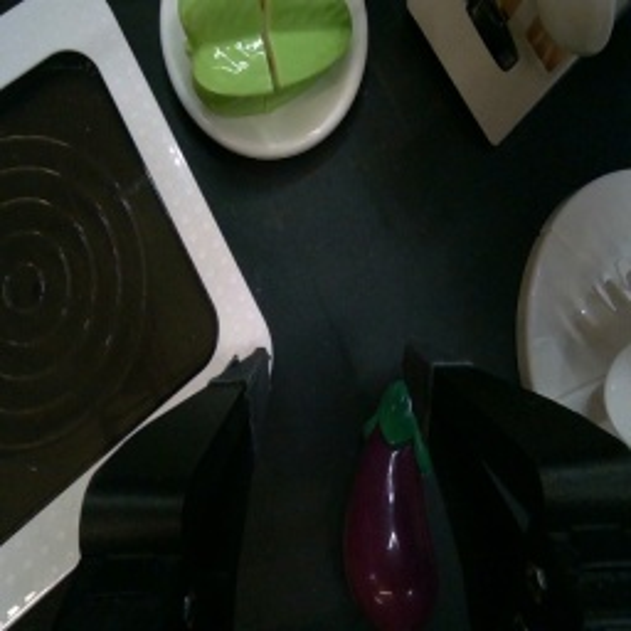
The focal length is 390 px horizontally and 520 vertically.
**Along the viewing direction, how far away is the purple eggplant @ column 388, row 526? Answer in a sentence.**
Its depth is about 15.4 cm.

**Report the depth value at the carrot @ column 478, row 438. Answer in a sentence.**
This image doesn't seem to have a carrot in it.

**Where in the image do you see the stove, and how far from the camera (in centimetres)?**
column 75, row 272, 15.9 cm

